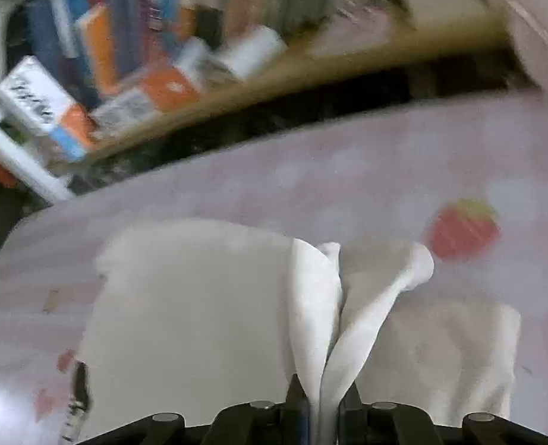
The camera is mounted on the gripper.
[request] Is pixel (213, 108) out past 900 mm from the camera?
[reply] No.
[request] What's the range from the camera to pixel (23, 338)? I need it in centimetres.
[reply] The depth is 42.2 cm.
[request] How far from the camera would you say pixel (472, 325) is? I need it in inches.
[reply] The camera is 6.2 in from pixel (472, 325).
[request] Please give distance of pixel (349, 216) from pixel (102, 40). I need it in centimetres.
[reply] Estimated: 35.1 cm.
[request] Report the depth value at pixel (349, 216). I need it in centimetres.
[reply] 26.0 cm, roughly.
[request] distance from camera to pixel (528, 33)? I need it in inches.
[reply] 8.2 in from the camera.
